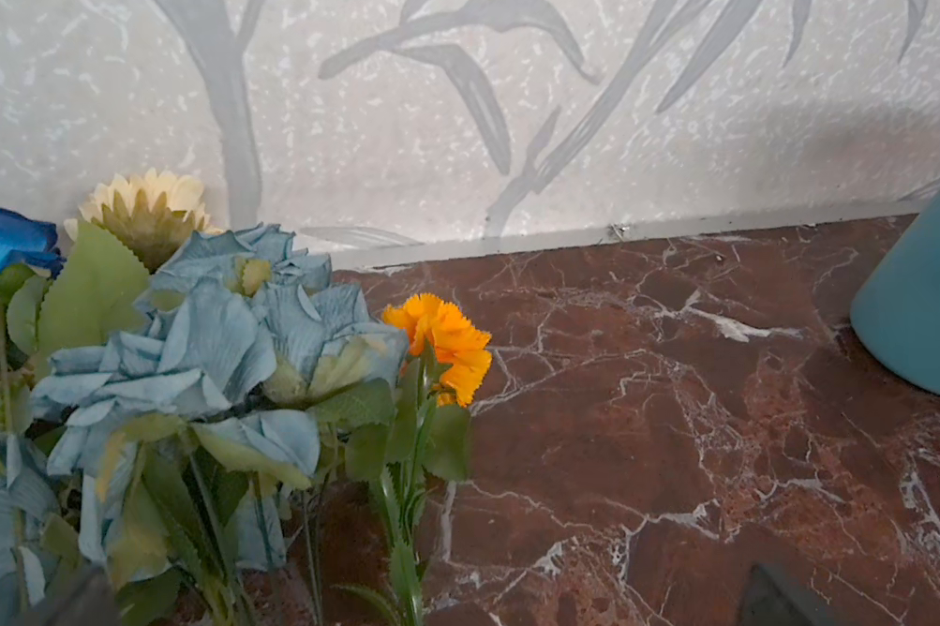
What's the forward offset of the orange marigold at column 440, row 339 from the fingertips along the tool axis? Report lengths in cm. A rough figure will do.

Along the tool axis, the orange marigold at column 440, row 339 sits beyond the tool tip by 23 centimetres.

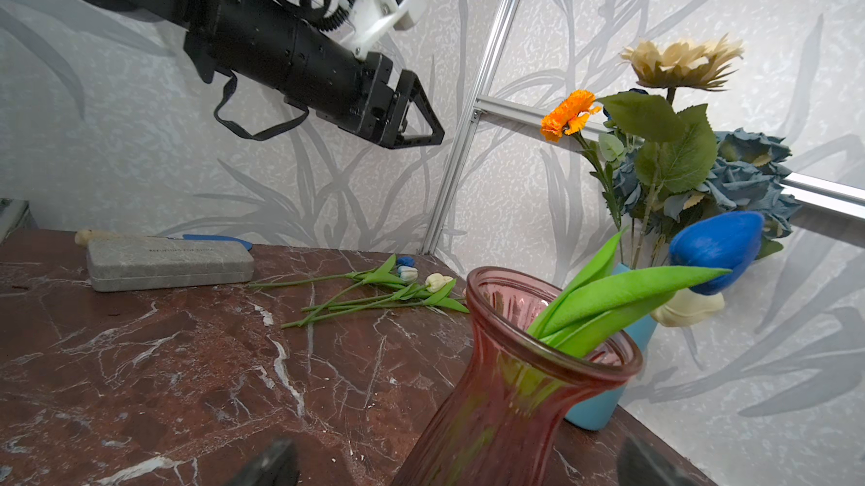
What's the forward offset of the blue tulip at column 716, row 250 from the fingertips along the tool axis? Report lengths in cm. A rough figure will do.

Along the tool axis, the blue tulip at column 716, row 250 sits beyond the tool tip by 9 centimetres.

